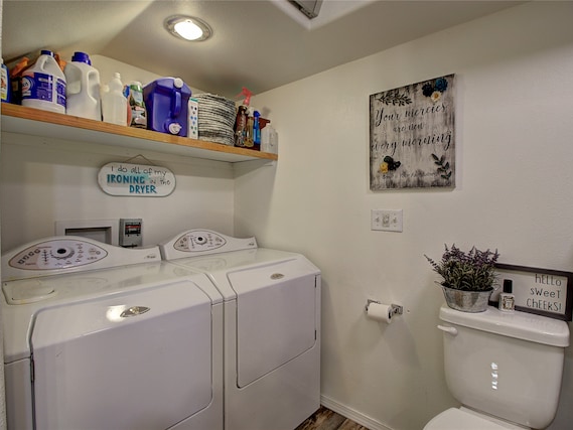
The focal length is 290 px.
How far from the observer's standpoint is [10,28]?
3.81ft

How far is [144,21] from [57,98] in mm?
523

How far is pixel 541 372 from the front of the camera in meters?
1.04

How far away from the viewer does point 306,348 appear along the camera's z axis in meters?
1.69

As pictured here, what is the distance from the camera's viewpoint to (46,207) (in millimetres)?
1493

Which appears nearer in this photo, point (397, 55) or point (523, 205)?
point (523, 205)

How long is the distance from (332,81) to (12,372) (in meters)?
1.88

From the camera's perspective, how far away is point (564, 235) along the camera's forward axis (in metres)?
1.14

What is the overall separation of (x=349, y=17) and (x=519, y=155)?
0.94 m

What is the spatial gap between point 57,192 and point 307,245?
1.41 metres

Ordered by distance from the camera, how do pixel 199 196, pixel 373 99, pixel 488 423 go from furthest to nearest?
pixel 199 196 → pixel 373 99 → pixel 488 423

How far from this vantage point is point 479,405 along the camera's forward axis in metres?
1.17

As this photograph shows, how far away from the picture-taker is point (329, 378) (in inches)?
73.3

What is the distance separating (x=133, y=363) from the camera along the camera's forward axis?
1.00m

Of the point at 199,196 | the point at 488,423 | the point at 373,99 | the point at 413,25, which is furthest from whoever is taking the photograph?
the point at 199,196

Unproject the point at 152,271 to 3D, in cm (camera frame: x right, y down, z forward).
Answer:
(-63, 27, 139)

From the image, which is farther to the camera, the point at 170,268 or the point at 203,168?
the point at 203,168

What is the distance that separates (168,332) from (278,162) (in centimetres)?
134

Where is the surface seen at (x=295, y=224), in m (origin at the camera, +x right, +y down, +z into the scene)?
(0.06, 0.06, 2.00)

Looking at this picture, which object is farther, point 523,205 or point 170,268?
point 170,268

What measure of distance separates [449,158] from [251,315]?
3.90 feet

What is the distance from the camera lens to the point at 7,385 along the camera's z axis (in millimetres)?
778

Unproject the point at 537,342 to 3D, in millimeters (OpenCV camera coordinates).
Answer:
(901, 460, 1047)
